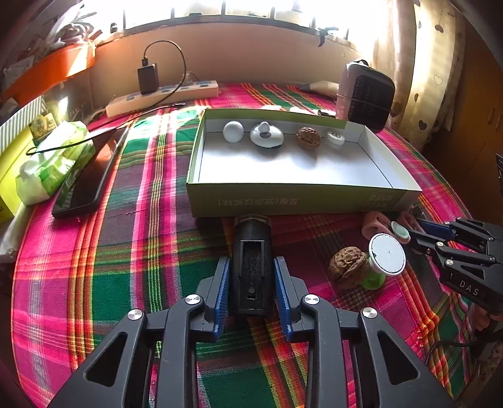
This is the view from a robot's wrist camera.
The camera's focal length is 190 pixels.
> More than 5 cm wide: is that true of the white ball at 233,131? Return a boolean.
false
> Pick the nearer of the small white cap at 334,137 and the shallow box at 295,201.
the shallow box
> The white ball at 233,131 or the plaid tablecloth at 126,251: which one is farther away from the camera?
the white ball
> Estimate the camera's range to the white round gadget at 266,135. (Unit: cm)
20.8 cm
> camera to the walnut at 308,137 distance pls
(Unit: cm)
21.1 cm
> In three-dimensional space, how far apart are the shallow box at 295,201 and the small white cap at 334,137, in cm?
14.4 cm
